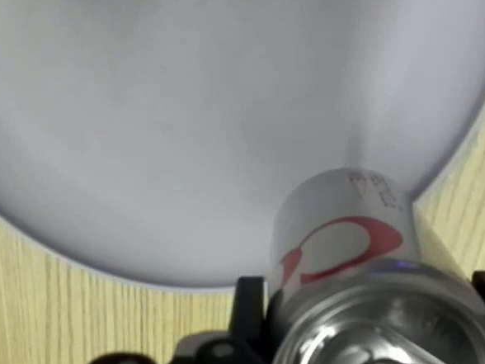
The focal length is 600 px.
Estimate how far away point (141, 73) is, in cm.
26.3
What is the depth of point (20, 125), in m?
0.275
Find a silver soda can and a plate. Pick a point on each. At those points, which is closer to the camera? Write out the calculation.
Silver soda can: pixel (382, 328), depth ≈ 13.5 cm
Plate: pixel (137, 87), depth ≈ 26.5 cm
Compare the depths: 13.5 < 26.5
Closer: silver soda can
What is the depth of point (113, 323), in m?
0.318
